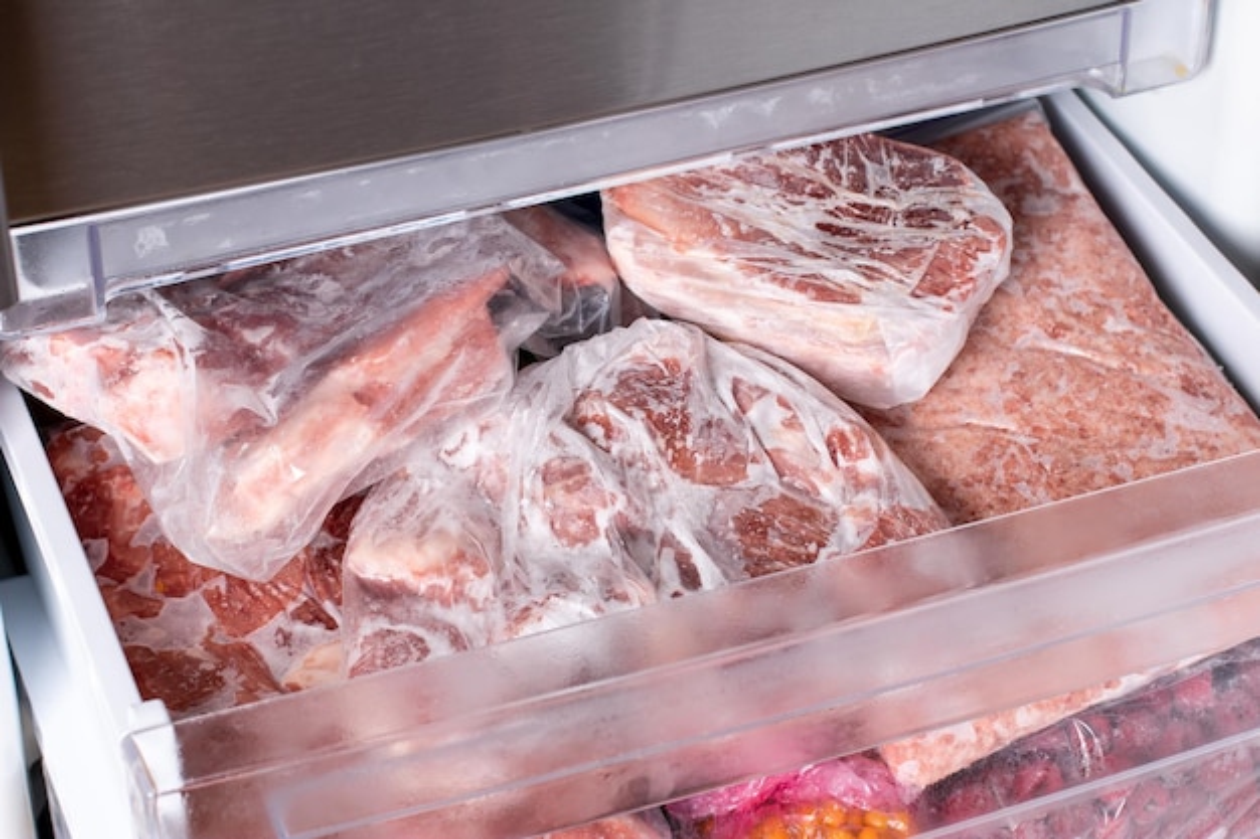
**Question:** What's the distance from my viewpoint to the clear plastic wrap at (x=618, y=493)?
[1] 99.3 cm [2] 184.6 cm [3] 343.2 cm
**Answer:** 1

